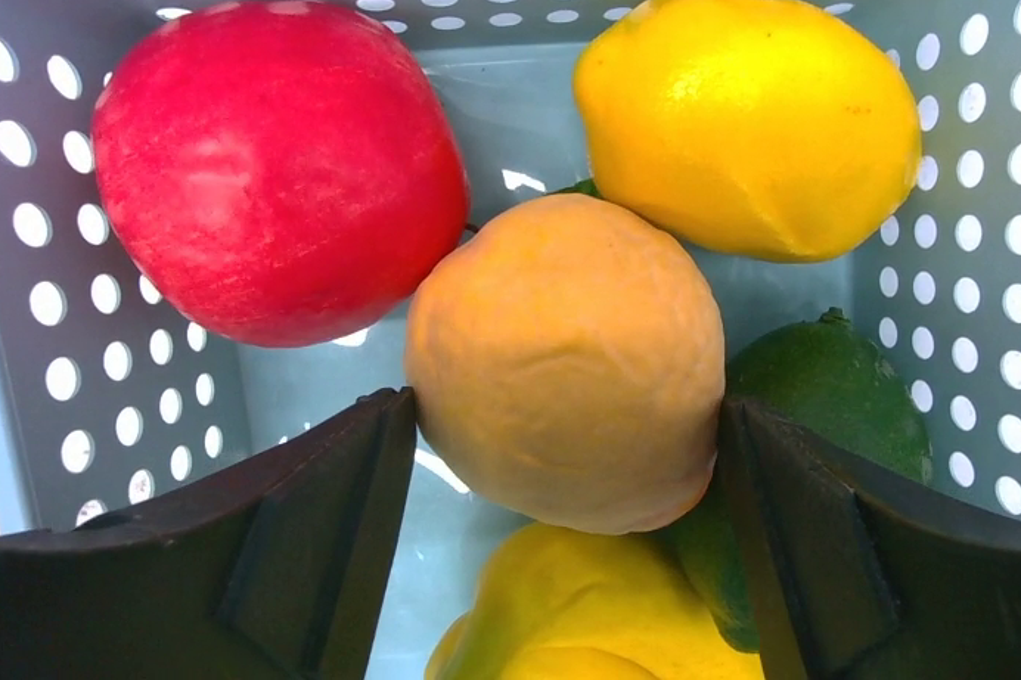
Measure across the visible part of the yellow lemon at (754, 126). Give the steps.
Actual span ≈ 8.0 cm
Edge pixels: (578, 108), (920, 143)
Apparent span = sqrt((920 - 578)^2 + (143 - 108)^2) = 344 px
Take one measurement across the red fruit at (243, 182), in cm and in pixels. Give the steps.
Actual span ≈ 6.8 cm
Edge pixels: (113, 226), (445, 115)
Apparent span = sqrt((445 - 113)^2 + (226 - 115)^2) = 350 px
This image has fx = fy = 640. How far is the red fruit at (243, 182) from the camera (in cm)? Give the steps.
Depth = focal length * actual span / apparent span = 640 * 6.8 / 350 = 12.4 cm
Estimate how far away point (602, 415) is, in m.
0.122
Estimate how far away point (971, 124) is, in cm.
14.7
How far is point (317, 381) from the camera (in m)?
0.198
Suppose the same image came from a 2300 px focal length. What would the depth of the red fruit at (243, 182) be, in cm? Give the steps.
Depth = focal length * actual span / apparent span = 2300 * 6.8 / 350 = 44.7 cm
